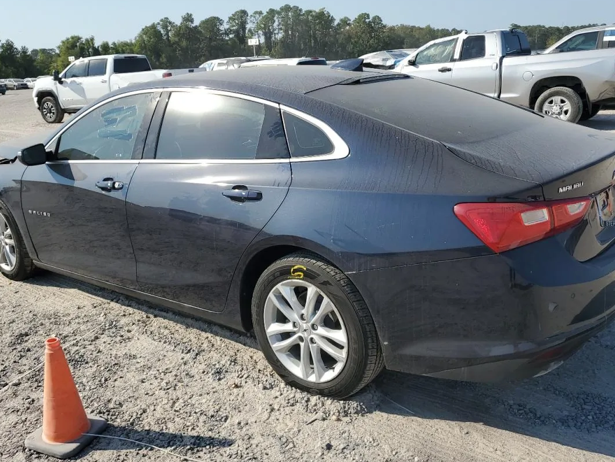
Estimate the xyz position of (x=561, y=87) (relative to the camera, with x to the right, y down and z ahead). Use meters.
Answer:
(4.64, -2.62, 11.57)

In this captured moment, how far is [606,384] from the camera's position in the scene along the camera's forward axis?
326cm

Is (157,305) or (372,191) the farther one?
(157,305)

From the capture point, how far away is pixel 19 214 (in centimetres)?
476

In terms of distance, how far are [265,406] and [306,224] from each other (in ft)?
3.26

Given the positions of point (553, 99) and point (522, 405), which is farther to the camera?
point (553, 99)

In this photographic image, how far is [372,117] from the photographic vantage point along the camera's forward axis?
3.11m

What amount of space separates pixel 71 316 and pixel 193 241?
151cm

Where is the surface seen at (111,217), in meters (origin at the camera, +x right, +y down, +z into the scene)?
(-1.27, -0.09, 3.98)

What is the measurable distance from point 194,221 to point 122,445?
48.9 inches

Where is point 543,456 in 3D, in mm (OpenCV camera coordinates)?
(1043, 995, 2754)

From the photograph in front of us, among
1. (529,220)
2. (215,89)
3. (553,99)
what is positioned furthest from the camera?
(553,99)

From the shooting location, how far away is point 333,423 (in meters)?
3.06

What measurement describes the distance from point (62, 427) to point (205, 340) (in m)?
1.23

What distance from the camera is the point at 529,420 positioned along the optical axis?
119 inches

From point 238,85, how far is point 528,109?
186cm

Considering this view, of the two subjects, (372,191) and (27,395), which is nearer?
(372,191)

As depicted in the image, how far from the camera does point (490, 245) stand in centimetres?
258

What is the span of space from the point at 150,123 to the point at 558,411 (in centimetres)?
286

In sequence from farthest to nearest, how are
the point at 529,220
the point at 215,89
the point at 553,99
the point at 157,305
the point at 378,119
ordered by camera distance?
1. the point at 553,99
2. the point at 157,305
3. the point at 215,89
4. the point at 378,119
5. the point at 529,220

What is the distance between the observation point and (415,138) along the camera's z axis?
294cm

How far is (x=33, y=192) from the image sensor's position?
4.58m

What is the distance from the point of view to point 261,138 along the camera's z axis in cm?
338
